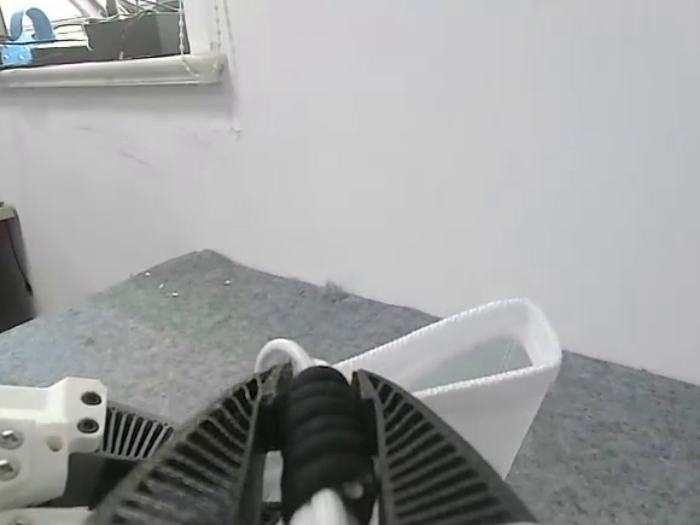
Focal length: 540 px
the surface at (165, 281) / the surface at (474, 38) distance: 54 cm
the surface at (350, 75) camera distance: 59 cm
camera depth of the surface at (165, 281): 80 cm
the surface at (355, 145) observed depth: 62 cm
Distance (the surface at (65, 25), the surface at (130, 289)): 60 cm
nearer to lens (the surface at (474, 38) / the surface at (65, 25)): the surface at (474, 38)
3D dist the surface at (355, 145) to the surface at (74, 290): 82 cm
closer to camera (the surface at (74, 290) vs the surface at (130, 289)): the surface at (130, 289)
